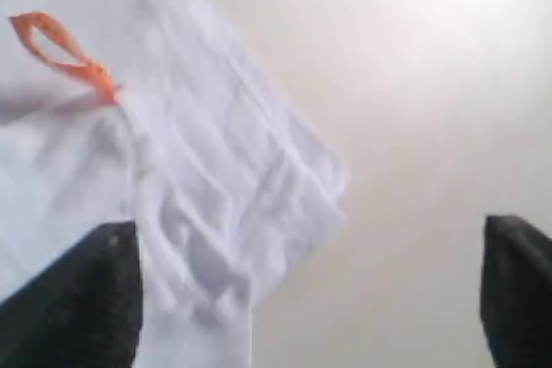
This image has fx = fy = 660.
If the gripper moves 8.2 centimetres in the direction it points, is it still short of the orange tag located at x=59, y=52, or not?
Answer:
Yes.
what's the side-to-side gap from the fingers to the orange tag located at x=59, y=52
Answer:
Left 10.9 centimetres.
